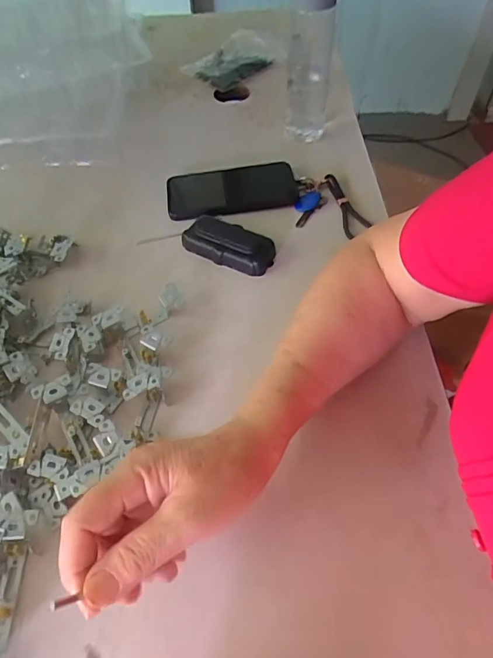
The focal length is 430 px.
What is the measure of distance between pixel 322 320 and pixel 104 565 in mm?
229

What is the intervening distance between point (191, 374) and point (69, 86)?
37.9cm

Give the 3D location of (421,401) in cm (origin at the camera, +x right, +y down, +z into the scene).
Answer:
(16.0, 6.6, 39.4)

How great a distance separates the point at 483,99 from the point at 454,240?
2.05 metres

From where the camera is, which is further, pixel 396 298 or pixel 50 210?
pixel 50 210

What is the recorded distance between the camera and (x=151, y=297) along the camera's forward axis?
467mm

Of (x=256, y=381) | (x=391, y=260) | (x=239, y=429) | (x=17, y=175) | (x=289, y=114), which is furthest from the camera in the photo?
(x=289, y=114)

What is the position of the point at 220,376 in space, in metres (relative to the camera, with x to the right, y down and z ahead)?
(-0.025, 0.046, 0.419)

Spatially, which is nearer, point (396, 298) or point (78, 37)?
point (396, 298)

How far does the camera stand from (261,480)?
27.3 centimetres

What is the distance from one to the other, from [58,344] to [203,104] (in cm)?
53.1

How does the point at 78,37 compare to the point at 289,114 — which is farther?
the point at 289,114

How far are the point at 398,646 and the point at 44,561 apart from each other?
25.9 cm

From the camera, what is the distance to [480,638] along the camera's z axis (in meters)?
0.29

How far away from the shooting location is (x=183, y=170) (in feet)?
1.94

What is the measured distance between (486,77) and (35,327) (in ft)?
6.83

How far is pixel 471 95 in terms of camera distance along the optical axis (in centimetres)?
185.0

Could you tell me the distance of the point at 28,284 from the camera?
1.605 feet

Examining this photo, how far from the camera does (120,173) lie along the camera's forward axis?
0.58m

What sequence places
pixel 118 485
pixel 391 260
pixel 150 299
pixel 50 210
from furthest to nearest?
1. pixel 50 210
2. pixel 150 299
3. pixel 391 260
4. pixel 118 485

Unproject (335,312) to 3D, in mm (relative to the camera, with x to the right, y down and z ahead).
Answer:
(74, -13, 358)

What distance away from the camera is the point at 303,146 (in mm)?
655

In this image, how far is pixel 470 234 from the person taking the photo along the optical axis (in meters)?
0.29
